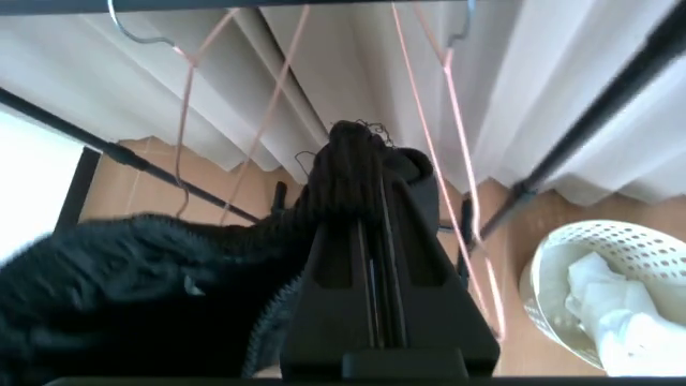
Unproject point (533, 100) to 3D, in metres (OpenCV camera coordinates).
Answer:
(0.440, -0.216, 0.805)

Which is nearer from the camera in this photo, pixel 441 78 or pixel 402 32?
pixel 402 32

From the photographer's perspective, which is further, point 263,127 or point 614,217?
point 614,217

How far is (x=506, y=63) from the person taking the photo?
58.9cm

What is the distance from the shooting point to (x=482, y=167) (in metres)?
1.14

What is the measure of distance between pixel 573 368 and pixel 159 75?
1469 mm

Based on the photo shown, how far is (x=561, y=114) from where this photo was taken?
78.3cm

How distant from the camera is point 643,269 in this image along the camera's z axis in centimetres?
103.0

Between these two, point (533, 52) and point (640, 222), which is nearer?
point (533, 52)

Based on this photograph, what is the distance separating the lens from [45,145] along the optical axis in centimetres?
148.0

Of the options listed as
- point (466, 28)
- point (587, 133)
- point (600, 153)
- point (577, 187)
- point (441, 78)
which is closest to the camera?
point (587, 133)

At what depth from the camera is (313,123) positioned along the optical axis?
0.91 metres

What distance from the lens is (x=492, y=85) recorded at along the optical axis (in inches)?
25.61

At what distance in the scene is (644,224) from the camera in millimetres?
1167

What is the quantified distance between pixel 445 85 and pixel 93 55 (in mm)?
830

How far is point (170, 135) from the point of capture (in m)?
1.31

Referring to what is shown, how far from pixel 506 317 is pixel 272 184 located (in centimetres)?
103.2

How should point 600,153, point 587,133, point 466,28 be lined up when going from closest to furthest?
point 587,133, point 466,28, point 600,153

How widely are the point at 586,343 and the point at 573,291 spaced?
0.17 metres

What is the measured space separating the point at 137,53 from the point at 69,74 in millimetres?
383

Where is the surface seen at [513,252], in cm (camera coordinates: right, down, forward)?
(61.0, 20.9, 124.4)

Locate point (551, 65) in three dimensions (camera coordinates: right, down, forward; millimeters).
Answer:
(409, -251, 682)

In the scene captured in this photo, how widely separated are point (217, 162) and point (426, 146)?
0.90 meters
